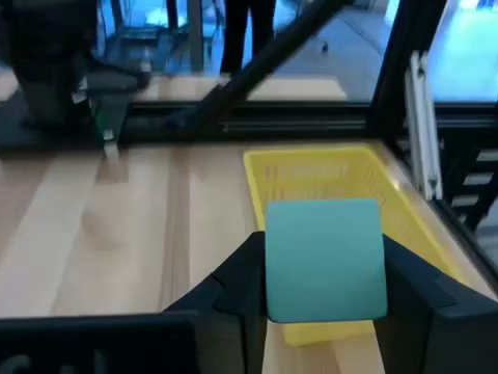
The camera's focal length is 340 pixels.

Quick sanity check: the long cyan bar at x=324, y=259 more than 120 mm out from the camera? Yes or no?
no
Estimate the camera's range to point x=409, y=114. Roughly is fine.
346 mm
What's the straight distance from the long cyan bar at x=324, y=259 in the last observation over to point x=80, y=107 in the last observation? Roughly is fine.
352 mm
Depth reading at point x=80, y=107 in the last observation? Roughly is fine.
362 mm
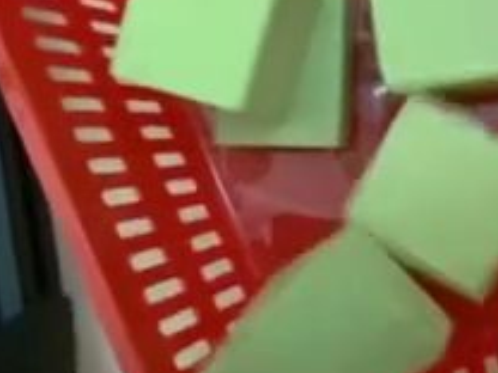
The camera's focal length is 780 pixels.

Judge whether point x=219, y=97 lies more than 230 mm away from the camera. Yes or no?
no
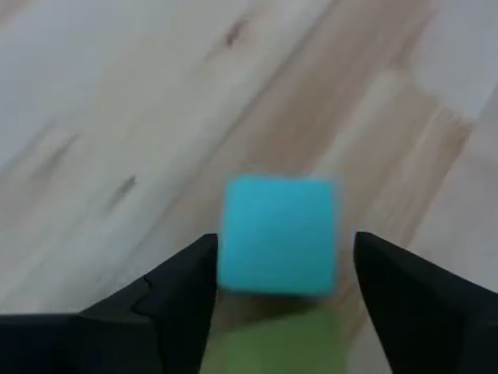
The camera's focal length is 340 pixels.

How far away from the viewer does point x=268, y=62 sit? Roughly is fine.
138 mm
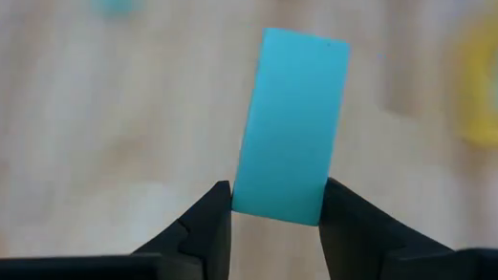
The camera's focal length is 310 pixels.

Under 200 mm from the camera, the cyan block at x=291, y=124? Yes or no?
yes
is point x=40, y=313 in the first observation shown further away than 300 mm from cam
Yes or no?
no
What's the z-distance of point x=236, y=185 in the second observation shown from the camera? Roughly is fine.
192 mm
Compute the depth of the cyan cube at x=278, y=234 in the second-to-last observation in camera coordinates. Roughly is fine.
89 mm
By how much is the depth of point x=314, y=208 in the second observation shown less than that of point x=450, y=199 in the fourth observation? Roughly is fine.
124 mm
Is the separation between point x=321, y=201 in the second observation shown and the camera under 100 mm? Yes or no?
no
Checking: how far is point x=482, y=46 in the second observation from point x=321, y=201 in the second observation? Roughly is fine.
57 mm
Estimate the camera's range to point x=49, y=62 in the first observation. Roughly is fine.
316 mm
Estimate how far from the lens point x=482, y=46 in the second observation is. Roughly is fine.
145 mm
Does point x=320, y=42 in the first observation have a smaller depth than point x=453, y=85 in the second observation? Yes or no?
no
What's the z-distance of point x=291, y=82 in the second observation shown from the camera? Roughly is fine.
161 mm
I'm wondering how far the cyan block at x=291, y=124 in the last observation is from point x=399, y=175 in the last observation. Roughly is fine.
255 mm
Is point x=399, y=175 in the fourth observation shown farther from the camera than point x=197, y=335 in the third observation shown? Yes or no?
yes
